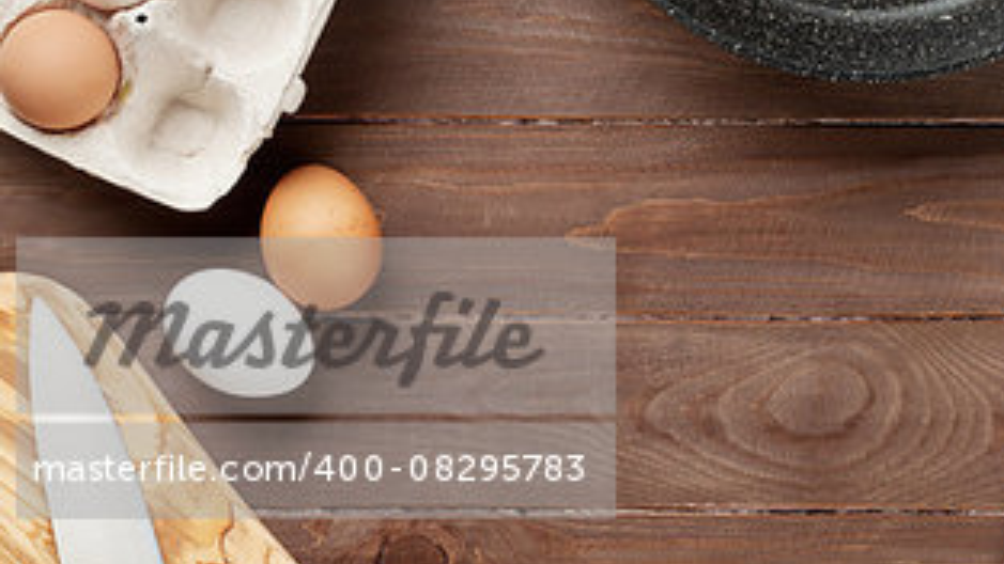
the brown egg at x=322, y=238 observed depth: 808mm
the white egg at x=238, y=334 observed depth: 832mm
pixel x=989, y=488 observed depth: 859mm
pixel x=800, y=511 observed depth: 859mm
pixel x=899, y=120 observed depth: 857mm
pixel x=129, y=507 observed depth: 820mm
